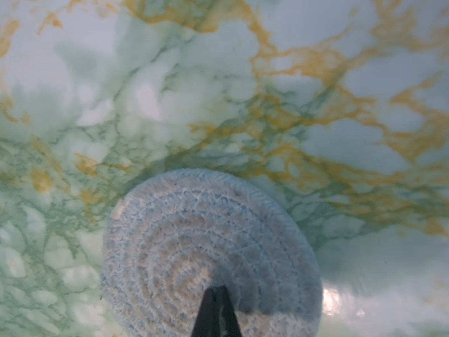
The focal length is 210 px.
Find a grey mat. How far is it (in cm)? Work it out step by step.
Location: (188, 240)
Edge pixels: (103, 260), (320, 280)
Apparent size = sqrt((320 - 103)^2 + (280 - 260)^2) = 218 px
Real size: about 10.1 cm
Depth = focal length * real size / apparent size = 210 * 10.1 / 218 = 9.7 cm
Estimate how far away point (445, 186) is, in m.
0.069
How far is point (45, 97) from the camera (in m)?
0.106
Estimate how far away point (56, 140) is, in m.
0.110
